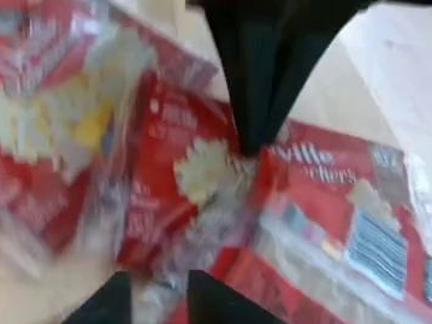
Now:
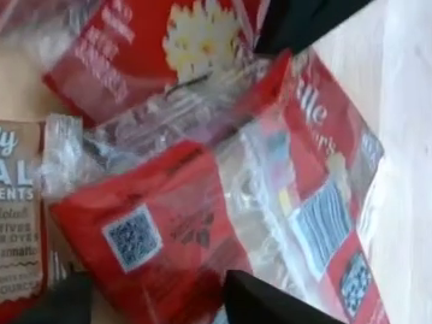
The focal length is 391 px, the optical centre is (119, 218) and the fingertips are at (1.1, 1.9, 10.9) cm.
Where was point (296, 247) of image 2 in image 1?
[363, 280]
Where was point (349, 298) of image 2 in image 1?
out of view
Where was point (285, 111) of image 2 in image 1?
[285, 184]
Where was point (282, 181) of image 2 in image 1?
[316, 238]
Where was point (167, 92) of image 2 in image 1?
[194, 221]
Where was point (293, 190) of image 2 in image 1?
[331, 239]
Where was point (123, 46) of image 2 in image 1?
[155, 211]
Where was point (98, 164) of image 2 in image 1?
[174, 292]
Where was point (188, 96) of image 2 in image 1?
[209, 216]
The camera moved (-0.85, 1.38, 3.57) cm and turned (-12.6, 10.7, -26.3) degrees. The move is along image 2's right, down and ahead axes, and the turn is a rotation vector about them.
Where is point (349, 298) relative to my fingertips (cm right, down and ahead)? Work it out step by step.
In image 1: out of view, so can't triangulate
Depth by eye ≈ 14.4 cm
Right of the camera = (x − centre x) × depth ÷ focal length = (349 − 119) × 14.4 ÷ 391 = 8.5 cm
Down from the camera = (y − centre y) × depth ÷ focal length = (298 − 218) × 14.4 ÷ 391 = 2.9 cm
Offset = (right, down, depth) − fingertips = (8.5, 2.9, 14.4) − (1.1, 1.9, 10.9) = (7.4, 1.0, 3.5) cm
Would closing now pinch that exact spot? no
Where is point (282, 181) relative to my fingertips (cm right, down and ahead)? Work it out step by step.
In image 1: (316, 238)
Lens distortion: small
Without the rotation = (316, 238) rotated by (12.6, -10.7, 26.3) degrees = (224, 219)
Shift in x = 224 − 282 = -58 px
Pixels from centre = 224 − 119 = 105 px
Depth = (focal length × move right − pixels from centre × move ahead) ÷ shift = (391 × (-0.85) − 105 × 3.57) ÷ (-58) = (-332.35 − 374.85) ÷ (-58) = -707.2 ÷ (-58) = 12.2 cm
Right of the camera = (x − centre x) × depth ÷ focal length = (282 − 119) × 12.2 ÷ 391 = 5.1 cm
Down from the camera = (y − centre y) × depth ÷ focal length = (181 − 218) × 12.2 ÷ 391 = -1.2 cm
Offset = (right, down, depth) − fingertips = (5.1, -1.2, 12.2) − (1.1, 1.9, 10.9) = (4.0, -3.1, 1.3) cm
Would closing now pinch that exact spot? no
